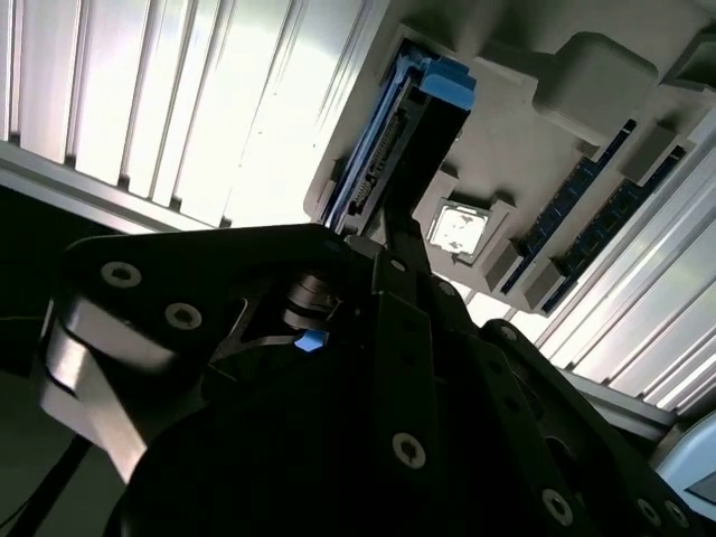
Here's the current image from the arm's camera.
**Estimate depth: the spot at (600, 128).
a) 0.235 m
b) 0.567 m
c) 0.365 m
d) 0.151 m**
d

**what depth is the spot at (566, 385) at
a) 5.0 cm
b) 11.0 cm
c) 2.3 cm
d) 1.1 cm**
b

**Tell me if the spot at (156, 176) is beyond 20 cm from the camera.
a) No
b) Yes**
b

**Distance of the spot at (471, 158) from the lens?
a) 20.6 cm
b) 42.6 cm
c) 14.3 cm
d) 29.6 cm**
d

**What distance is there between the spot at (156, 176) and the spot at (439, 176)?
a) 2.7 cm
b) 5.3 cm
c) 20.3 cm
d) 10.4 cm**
c

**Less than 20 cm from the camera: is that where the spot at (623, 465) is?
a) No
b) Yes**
b

